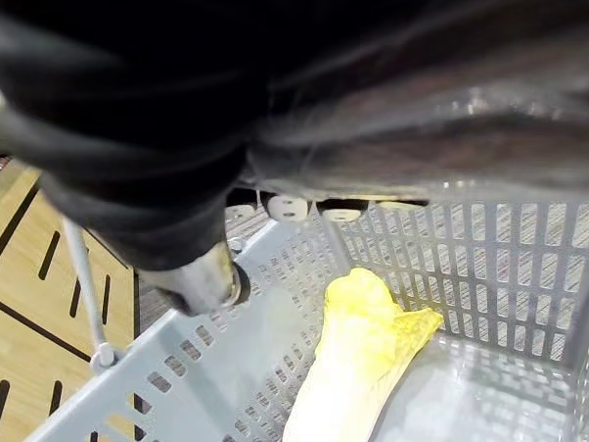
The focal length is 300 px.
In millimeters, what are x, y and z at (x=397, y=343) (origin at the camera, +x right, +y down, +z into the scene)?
(90, 107, 255)

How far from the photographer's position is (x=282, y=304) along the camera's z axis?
26.6cm

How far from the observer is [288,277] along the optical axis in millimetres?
269

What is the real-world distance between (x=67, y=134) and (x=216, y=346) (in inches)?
7.88

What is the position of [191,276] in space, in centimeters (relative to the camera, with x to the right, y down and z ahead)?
(-3.0, 1.6, 8.5)

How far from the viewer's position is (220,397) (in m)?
0.219

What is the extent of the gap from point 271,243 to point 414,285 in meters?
0.146

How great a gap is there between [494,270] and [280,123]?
23.5 cm

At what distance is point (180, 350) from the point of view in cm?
19.4

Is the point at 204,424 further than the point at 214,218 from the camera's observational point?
Yes

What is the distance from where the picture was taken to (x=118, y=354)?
0.171 meters

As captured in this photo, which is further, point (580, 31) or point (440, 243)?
point (440, 243)

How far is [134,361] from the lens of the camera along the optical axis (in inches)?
6.75

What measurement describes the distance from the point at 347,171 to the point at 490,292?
23.8 centimetres

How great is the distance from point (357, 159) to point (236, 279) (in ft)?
0.204

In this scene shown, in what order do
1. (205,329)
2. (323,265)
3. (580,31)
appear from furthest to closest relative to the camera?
(323,265)
(205,329)
(580,31)

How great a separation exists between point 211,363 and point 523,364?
0.266 meters

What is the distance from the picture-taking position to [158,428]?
18.2cm

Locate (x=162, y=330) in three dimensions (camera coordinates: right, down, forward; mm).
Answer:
(-84, 70, 184)

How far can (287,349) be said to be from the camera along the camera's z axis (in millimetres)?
271

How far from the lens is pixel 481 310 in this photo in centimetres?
25.5

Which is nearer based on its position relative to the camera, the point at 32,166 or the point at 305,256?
the point at 32,166

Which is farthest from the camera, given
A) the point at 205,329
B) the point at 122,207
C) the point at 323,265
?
the point at 323,265
